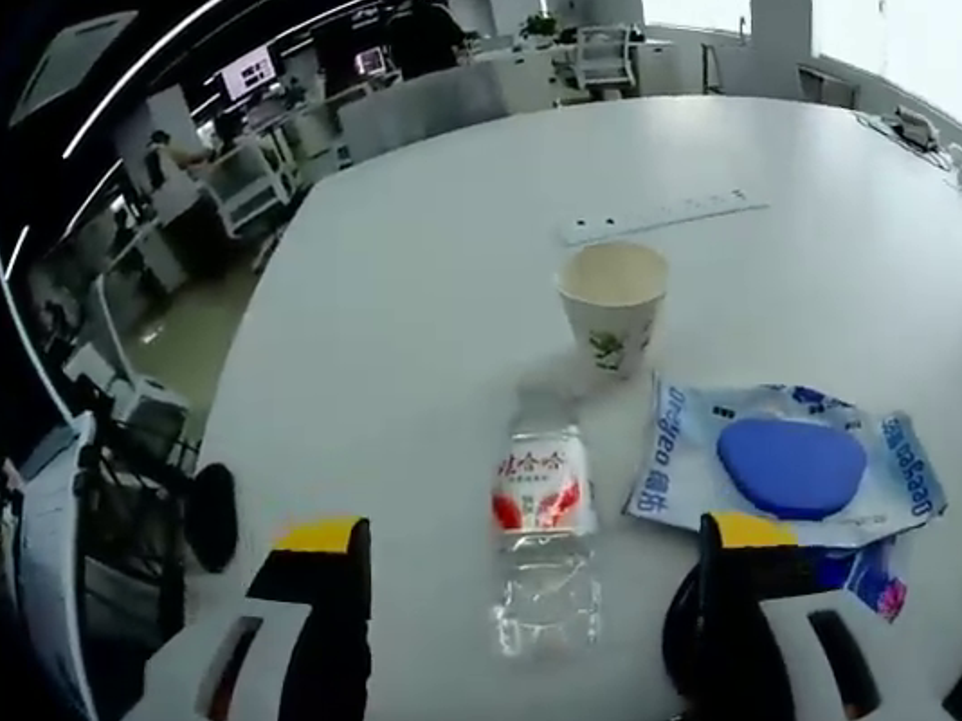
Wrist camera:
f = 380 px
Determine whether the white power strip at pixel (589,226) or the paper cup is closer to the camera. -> paper cup
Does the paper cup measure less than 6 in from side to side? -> Yes.
